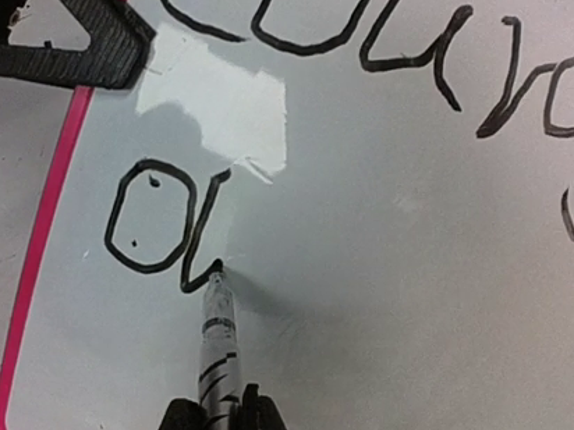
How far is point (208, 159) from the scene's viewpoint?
138mm

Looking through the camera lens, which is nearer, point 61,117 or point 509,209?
point 509,209

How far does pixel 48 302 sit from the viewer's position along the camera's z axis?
0.152 meters

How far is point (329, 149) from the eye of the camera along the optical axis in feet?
0.447

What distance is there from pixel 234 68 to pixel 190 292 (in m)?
0.070

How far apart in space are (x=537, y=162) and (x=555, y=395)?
86 millimetres

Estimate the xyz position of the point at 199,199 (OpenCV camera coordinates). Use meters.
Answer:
(-0.026, -0.005, 0.141)

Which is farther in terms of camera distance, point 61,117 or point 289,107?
point 61,117

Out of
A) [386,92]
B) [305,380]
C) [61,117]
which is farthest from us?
[61,117]

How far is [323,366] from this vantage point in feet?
0.498

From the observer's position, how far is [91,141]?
138 mm

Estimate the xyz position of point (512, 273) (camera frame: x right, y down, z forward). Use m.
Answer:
(0.072, 0.019, 0.141)

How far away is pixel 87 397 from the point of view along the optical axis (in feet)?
0.526

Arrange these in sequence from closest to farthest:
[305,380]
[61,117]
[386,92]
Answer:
1. [386,92]
2. [305,380]
3. [61,117]

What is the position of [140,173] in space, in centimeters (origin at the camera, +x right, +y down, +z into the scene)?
(-4.4, -1.2, 14.0)

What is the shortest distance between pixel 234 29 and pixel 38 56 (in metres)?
0.058

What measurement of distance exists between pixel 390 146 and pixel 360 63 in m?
0.025

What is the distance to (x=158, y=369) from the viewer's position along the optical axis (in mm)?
156

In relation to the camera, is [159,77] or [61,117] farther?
[61,117]

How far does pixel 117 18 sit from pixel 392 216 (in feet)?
0.320

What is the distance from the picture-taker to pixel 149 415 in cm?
16.1

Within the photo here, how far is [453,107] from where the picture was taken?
5.17 inches

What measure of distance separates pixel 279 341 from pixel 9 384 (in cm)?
11.1
